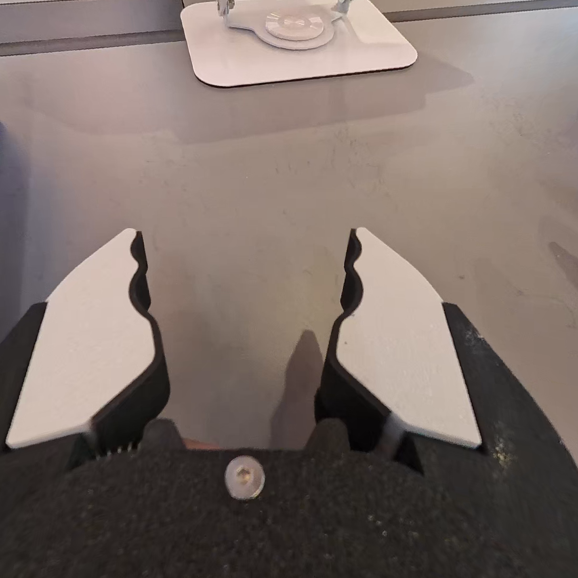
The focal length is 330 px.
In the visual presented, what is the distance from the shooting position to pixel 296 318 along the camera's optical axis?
0.187 m

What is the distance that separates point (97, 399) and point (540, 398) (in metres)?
0.205

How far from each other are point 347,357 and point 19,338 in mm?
76

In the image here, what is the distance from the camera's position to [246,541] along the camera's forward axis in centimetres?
4.7

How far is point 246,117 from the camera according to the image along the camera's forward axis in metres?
0.257

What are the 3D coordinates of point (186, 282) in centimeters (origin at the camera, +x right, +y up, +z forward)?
(-6.2, 0.5, 18.7)

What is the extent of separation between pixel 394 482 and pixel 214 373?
12.7 centimetres

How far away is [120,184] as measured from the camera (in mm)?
211

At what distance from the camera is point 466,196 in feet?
0.802

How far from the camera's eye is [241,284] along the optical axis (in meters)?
0.191

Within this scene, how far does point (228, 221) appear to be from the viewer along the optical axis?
20.9 centimetres

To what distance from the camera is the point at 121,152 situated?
224mm

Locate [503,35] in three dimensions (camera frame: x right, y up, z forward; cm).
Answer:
(23.5, 28.4, 36.3)

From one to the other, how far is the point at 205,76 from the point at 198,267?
19.9 centimetres

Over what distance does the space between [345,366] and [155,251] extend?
15.7cm

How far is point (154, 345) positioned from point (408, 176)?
0.762 feet

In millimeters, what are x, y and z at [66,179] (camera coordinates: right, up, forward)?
(-161, 79, 207)

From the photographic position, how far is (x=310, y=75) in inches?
11.31
